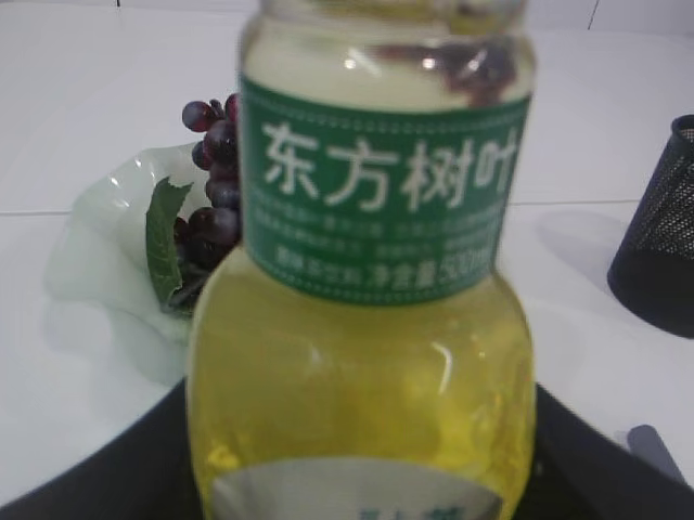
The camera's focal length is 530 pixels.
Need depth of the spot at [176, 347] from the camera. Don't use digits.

Twenty-six centimetres.

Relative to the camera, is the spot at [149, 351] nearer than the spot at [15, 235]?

Yep.

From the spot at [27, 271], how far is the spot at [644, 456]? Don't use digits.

Thirty-three centimetres.

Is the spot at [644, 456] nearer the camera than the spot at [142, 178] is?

Yep.

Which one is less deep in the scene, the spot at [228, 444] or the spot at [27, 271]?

The spot at [228, 444].

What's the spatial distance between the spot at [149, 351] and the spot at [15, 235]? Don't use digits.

Fourteen centimetres.

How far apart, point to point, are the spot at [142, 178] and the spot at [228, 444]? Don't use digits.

Twenty-four centimetres.

